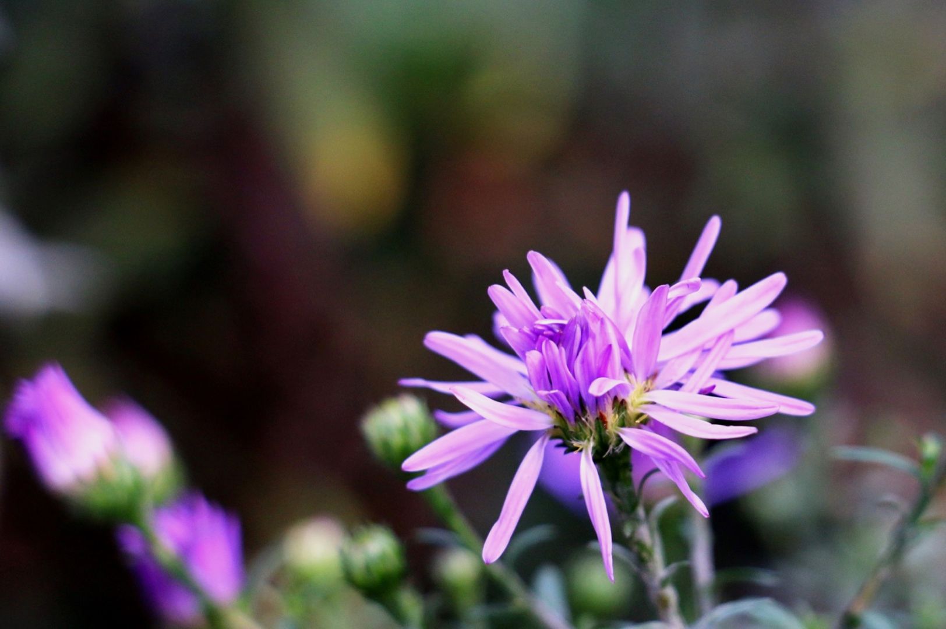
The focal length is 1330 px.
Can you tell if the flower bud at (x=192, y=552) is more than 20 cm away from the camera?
No.
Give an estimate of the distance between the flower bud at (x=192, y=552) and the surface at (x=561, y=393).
Approx. 5.5 cm.
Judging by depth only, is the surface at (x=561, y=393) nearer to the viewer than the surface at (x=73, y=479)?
Yes.
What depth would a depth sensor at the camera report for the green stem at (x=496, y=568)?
Approx. 10.7 cm.
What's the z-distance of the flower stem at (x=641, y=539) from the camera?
Approx. 9.2 cm.
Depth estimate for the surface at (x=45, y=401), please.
Approx. 12.5 cm.
